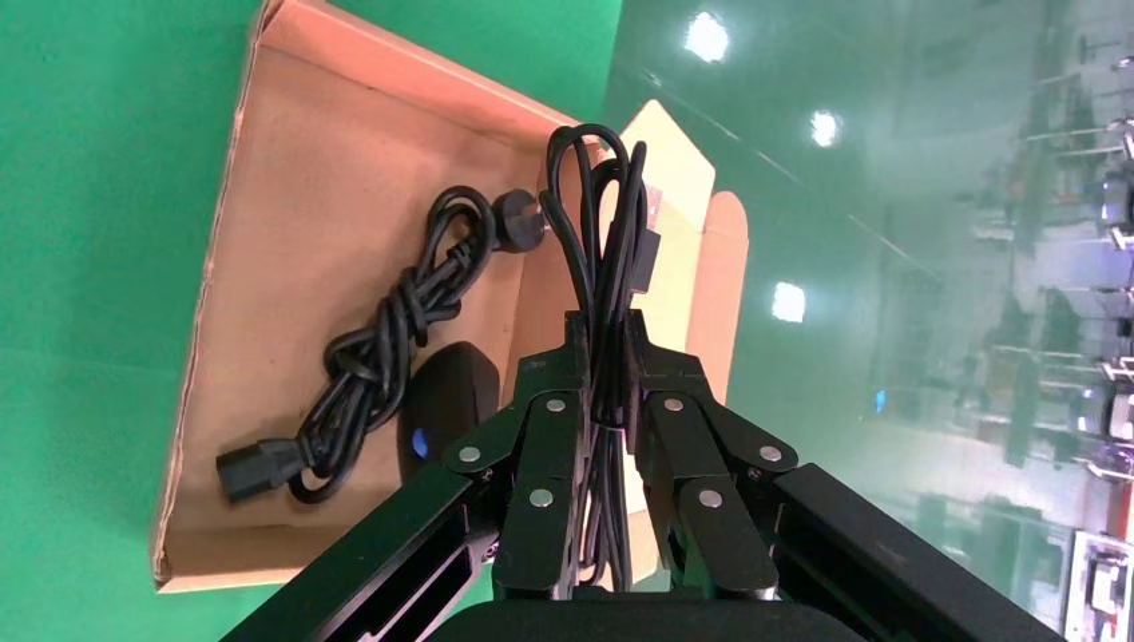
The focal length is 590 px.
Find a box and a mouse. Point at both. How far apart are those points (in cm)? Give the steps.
Box: pixel (372, 126), depth ≈ 29.7 cm
Mouse: pixel (451, 401), depth ≈ 29.5 cm
Difference across the image ≈ 14.6 cm
Depth difference = 29.7 - 29.5 = 0.2 cm
Straight-line distance = sqrt(difference across the image^2 + depth difference^2) = sqrt(14.6^2 + 0.2^2) = 14.6 cm
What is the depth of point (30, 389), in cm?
22.2
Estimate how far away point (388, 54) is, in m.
0.261
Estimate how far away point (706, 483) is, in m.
0.092
